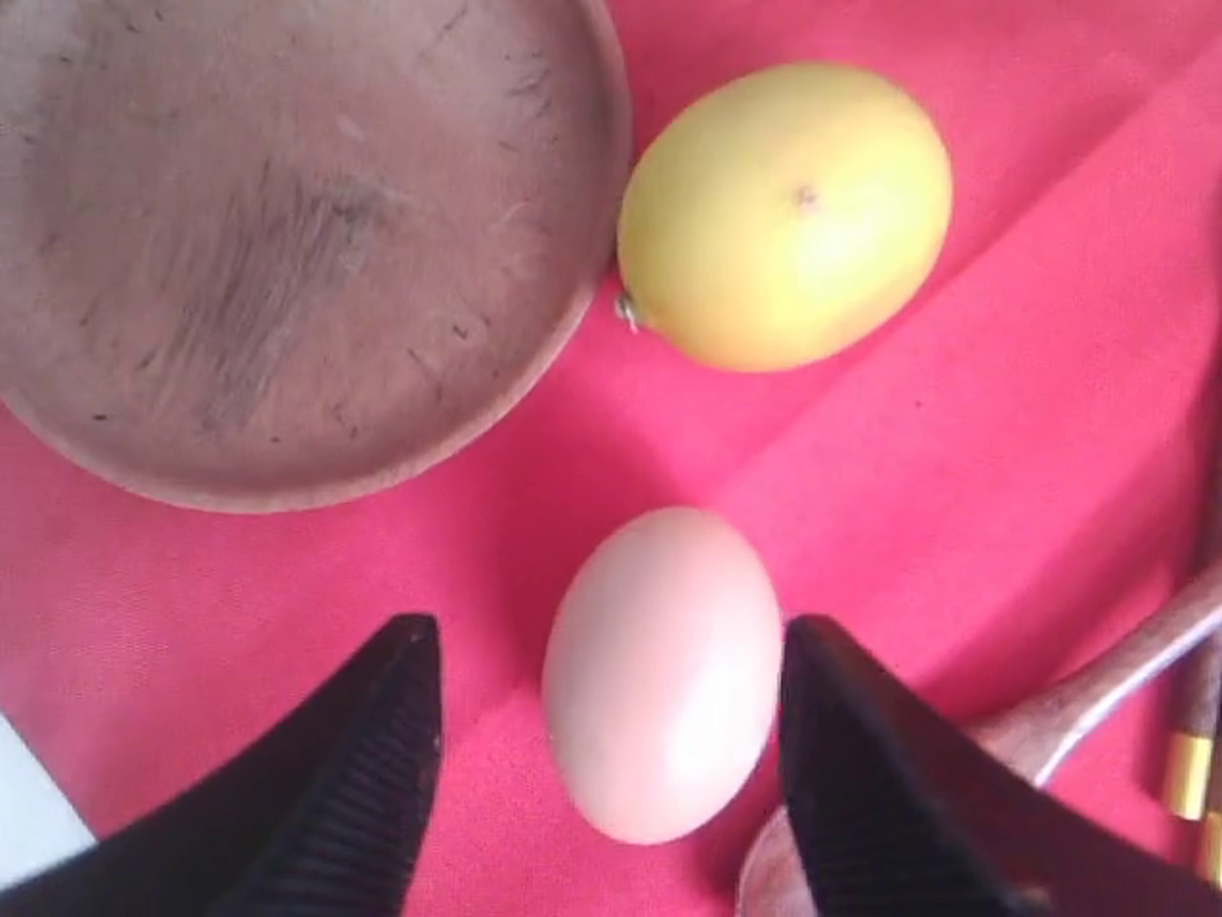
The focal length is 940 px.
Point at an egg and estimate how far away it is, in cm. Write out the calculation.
Pixel: (661, 669)
Edges: (662, 509), (662, 843)
Size in the image = 843 - 509 = 334 px
Real size ≈ 5.6 cm
Depth = focal length × real size / size in the image = 940 × 5.6 / 334 = 15.8 cm
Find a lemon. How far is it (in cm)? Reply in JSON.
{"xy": [783, 209], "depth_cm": 15.3}
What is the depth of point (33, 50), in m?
0.207
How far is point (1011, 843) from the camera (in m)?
0.070
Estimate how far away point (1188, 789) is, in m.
0.177
